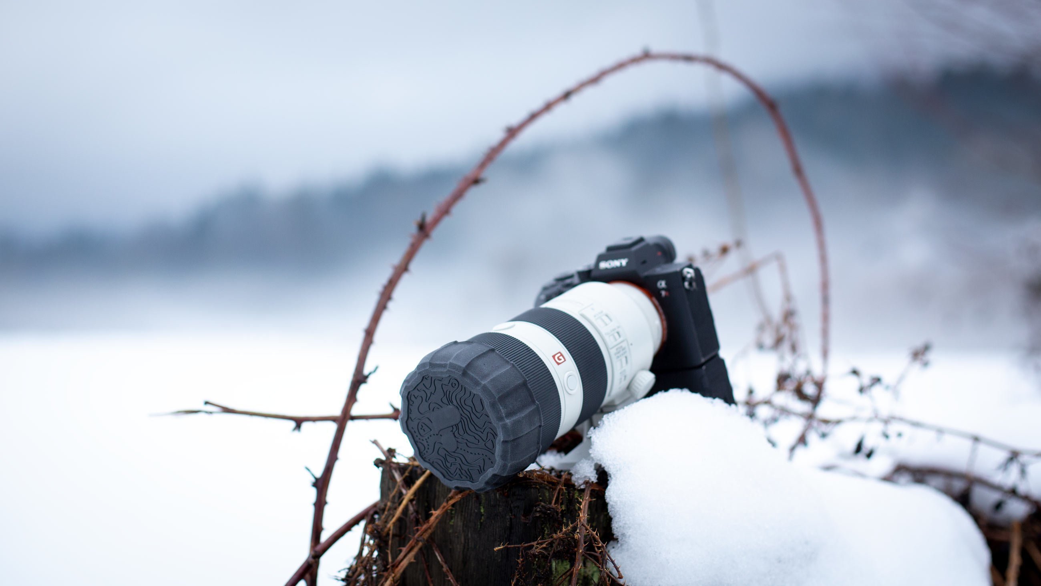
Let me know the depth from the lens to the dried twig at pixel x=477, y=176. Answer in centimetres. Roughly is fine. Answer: Roughly 68 cm
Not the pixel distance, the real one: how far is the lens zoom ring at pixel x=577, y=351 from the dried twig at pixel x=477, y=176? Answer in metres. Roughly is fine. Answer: Roughly 0.20 m
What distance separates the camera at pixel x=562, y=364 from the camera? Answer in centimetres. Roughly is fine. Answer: Roughly 54 cm
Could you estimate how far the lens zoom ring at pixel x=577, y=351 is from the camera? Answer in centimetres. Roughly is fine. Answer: Roughly 56 cm
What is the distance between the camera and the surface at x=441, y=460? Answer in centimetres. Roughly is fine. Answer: Roughly 52 cm
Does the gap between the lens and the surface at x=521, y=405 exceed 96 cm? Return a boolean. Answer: False
